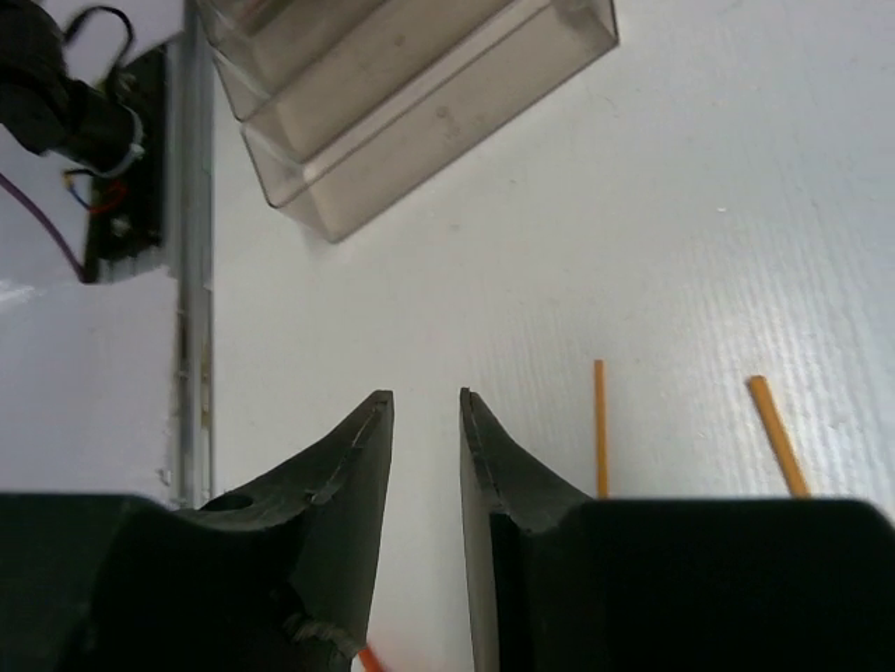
Tell me how much farther the gripper must advance to line up with the orange stick seen at (x=775, y=430). Tell me briefly.
Around 4.7 cm forward.
What's the left-right separation from the fingertips to the orange stick seen at (x=775, y=430)? Tell me briefly.
Best guess: 15.7 cm to the right.
